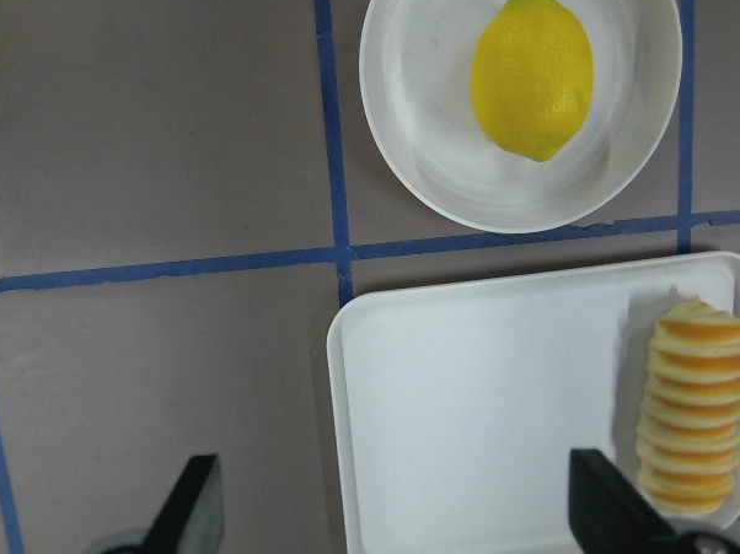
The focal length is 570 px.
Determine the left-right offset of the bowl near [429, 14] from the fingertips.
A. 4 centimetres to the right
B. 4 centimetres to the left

A. 4 centimetres to the right

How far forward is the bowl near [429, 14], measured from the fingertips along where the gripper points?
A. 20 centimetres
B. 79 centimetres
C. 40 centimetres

A. 20 centimetres

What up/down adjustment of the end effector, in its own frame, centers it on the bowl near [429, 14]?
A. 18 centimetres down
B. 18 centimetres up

B. 18 centimetres up

